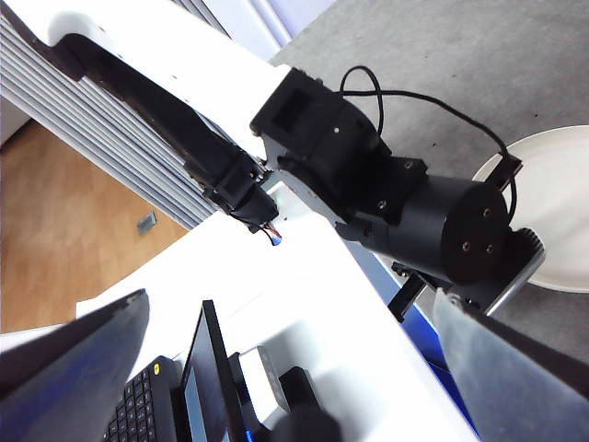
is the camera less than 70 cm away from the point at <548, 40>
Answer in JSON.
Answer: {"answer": true}
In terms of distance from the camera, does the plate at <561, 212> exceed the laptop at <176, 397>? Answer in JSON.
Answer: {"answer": false}
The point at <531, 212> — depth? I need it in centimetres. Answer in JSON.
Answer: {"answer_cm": 44.6}
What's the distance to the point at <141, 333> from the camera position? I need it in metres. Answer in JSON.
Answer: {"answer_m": 0.116}
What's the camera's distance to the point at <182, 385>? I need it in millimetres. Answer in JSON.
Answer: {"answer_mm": 538}
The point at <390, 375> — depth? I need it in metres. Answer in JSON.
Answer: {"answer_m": 0.439}
